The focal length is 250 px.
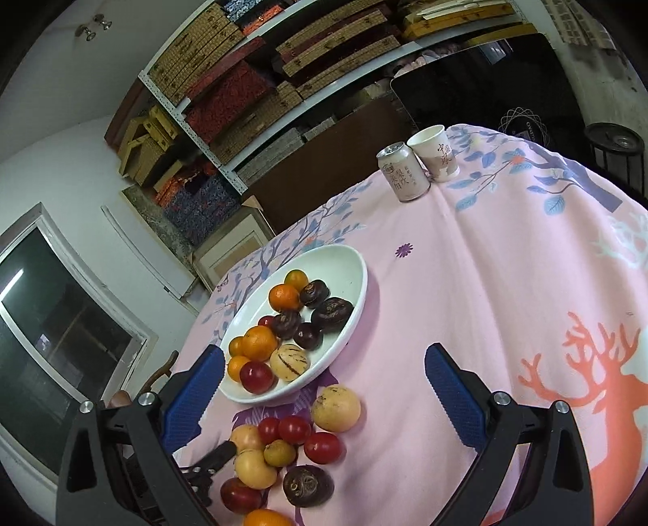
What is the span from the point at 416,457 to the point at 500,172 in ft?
1.154

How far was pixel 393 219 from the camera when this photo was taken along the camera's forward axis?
38.5 centimetres

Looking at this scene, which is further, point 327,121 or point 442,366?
point 327,121

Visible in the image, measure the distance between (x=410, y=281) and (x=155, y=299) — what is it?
4.846 feet

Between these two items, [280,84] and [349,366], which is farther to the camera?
[280,84]

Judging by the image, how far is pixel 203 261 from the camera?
1444mm

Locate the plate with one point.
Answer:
(357, 283)

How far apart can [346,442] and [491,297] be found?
17.3cm

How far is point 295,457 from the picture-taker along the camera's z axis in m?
0.182

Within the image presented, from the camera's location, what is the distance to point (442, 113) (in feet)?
2.565

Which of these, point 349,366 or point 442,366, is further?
point 349,366

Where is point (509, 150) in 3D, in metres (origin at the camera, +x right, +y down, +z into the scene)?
(0.285, -0.196, 0.272)

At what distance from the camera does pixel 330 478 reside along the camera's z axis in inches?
5.89

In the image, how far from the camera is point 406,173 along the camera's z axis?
0.356 m

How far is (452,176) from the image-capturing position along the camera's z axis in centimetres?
35.2

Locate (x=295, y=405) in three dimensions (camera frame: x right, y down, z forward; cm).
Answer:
(-3.2, 13.5, 23.6)

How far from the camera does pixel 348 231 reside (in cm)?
44.3

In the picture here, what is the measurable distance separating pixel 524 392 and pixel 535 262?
11.3cm
